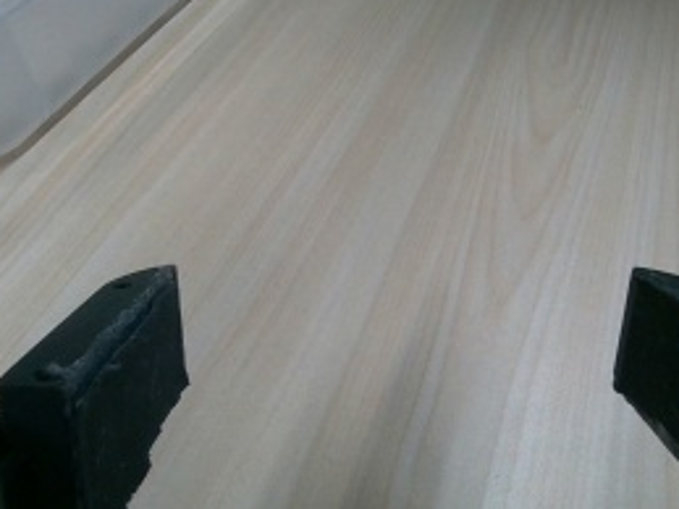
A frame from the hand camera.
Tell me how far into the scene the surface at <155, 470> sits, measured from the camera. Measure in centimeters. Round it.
approx. 14 centimeters
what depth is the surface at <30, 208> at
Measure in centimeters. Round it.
approx. 18 centimeters
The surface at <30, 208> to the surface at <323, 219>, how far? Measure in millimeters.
approx. 92 millimeters
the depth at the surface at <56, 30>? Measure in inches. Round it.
approx. 7 inches
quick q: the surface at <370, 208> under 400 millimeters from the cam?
yes
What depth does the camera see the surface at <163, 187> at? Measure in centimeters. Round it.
approx. 19 centimeters
